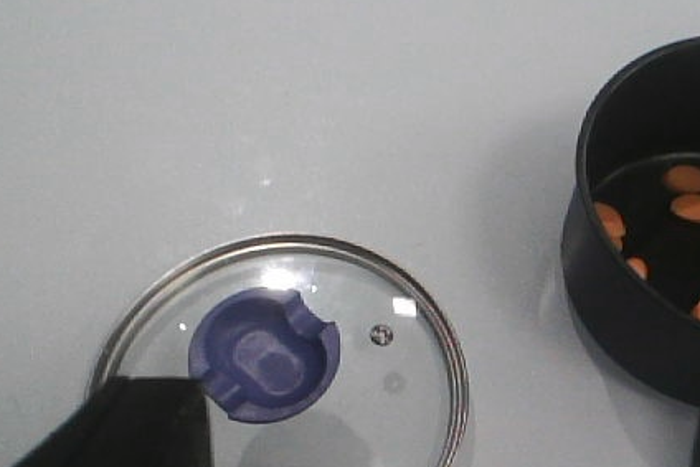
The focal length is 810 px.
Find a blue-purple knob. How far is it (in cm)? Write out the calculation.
Location: (263, 355)
Edges: (216, 402), (309, 309)
Size in pixels = sqrt((309 - 216)^2 + (402 - 309)^2) = 132 px
Physical size: about 5.3 cm
Distance from the camera = focal length * physical size / size in pixels = 810 * 5.3 / 132 = 32.5 cm
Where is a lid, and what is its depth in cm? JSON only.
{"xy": [326, 360], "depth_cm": 33.2}
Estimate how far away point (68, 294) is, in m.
0.404
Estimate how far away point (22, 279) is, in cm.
40.7
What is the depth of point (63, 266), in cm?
41.2
